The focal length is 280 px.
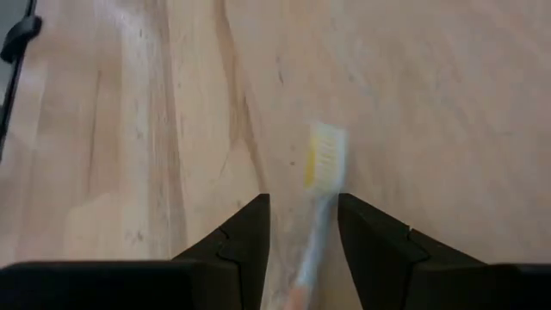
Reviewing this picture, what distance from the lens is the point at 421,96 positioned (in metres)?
0.123

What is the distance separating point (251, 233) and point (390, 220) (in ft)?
0.130

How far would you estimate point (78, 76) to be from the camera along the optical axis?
26.3 cm

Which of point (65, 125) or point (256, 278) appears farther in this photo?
point (65, 125)

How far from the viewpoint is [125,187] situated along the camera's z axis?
18.1 centimetres

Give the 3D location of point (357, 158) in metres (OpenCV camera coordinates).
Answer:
(0.037, 0.001, 0.125)

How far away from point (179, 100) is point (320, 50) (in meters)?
0.099

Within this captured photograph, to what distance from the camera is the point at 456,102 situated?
0.116 metres

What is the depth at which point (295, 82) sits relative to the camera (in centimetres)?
15.4

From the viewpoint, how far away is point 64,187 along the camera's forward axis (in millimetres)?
209

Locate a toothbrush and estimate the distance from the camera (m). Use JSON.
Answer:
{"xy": [323, 184], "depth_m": 0.126}

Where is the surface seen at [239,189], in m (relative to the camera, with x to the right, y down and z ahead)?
(-0.019, 0.017, 0.145)

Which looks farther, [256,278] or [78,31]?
[78,31]

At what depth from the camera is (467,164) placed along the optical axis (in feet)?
0.351

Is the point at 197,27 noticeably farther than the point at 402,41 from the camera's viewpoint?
Yes

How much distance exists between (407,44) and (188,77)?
0.451ft

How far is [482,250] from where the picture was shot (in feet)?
0.315

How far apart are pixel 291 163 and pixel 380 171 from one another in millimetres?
42
